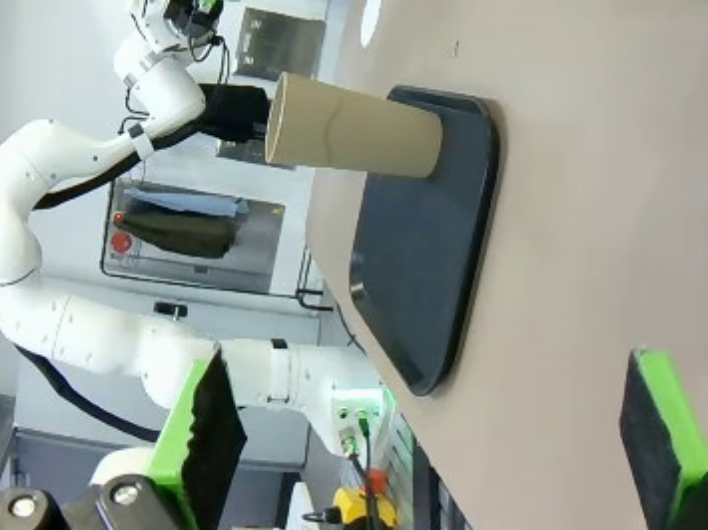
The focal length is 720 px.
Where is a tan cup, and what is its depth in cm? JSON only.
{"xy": [324, 126], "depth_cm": 64.1}
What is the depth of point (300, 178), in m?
4.57
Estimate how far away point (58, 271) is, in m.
4.20
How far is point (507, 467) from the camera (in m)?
0.47
